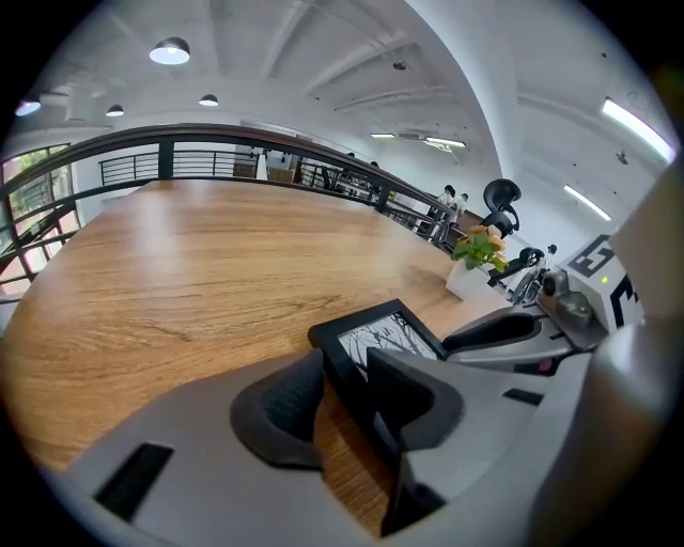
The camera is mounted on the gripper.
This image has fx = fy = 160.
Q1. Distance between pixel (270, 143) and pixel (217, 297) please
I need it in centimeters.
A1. 75.7 centimeters

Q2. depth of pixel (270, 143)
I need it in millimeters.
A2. 559 millimeters

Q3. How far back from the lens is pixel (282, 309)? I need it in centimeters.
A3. 13.7 centimeters

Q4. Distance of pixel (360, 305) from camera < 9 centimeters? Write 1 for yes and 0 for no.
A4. 0

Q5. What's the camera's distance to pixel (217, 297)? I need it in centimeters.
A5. 12.1 centimeters

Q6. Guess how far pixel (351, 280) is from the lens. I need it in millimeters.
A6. 209 millimeters

